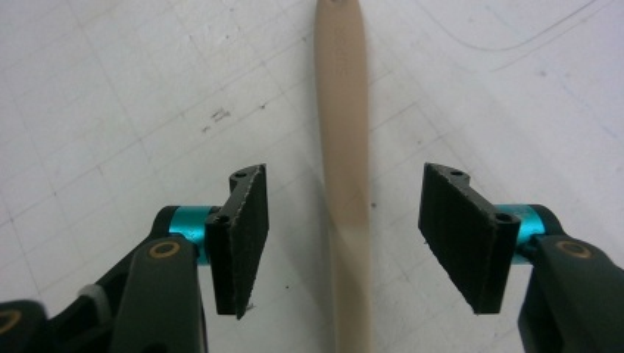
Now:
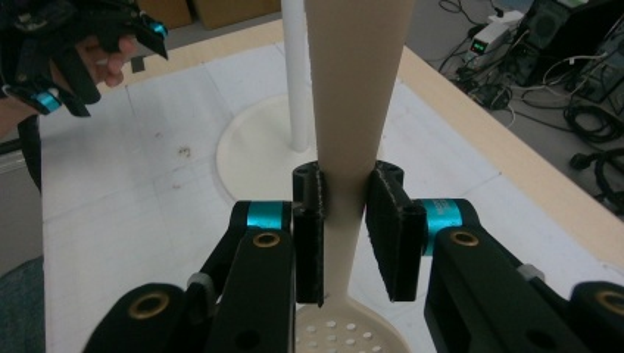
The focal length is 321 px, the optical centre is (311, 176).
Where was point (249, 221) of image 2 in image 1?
on the gripper
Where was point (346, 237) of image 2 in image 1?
moved
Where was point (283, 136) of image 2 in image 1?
out of view
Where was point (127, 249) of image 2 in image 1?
out of view
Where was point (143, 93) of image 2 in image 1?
out of view
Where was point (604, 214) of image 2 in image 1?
out of view
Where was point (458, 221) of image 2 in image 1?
on the gripper
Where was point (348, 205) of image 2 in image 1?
moved
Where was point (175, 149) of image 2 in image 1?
out of view
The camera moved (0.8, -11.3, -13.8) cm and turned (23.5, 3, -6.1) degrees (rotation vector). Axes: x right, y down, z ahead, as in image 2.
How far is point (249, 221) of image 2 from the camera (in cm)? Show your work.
Match in image 1: it moves with the camera, so can't triangulate
Estimated depth ≈ 8.0 cm
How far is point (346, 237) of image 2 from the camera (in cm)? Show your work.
Match in image 1: it moved, so can't triangulate
Estimated depth ≈ 12.1 cm
